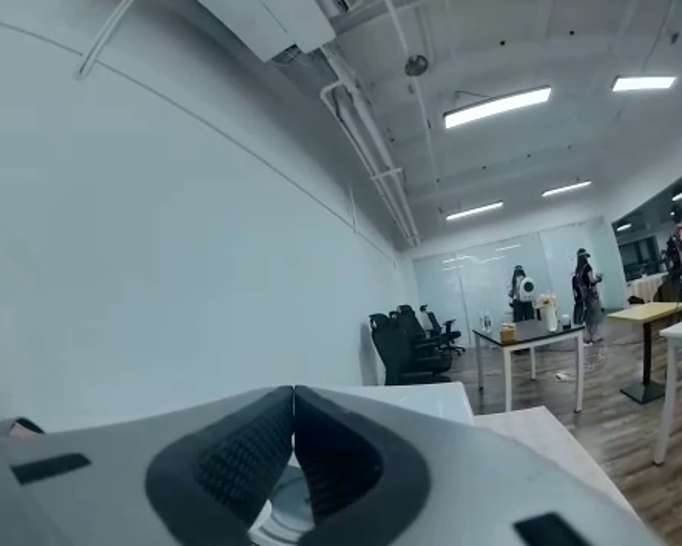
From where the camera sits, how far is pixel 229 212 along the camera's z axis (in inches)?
36.85

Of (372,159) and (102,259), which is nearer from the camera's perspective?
(102,259)

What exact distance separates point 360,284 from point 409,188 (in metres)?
3.38

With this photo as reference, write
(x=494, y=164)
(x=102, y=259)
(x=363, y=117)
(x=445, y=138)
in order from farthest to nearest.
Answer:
(x=494, y=164), (x=445, y=138), (x=363, y=117), (x=102, y=259)

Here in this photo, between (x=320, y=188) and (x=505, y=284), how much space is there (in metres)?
4.73

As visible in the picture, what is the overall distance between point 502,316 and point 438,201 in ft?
9.53

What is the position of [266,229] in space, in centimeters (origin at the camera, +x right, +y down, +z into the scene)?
(-38.7, -23.4, 116.4)

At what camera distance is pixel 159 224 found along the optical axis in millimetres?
615

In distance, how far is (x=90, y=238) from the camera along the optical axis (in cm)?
39.8

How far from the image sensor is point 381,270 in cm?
355.0

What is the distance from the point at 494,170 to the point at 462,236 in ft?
5.18

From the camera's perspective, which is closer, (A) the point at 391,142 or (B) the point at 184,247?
(B) the point at 184,247

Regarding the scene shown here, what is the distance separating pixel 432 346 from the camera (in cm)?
316.0

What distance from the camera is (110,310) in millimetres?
427

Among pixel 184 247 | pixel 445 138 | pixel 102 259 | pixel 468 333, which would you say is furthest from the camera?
pixel 468 333

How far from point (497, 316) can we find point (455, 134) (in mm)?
3717

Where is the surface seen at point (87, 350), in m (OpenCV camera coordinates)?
(-0.612, 0.197, 0.348)

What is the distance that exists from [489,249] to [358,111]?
4.55 meters

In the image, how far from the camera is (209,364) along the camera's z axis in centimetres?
69.4

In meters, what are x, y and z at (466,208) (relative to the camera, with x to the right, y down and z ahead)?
(2.883, -1.430, 5.077)

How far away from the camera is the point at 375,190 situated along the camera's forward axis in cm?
474.0

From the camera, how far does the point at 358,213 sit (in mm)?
3010

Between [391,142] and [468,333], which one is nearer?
[391,142]
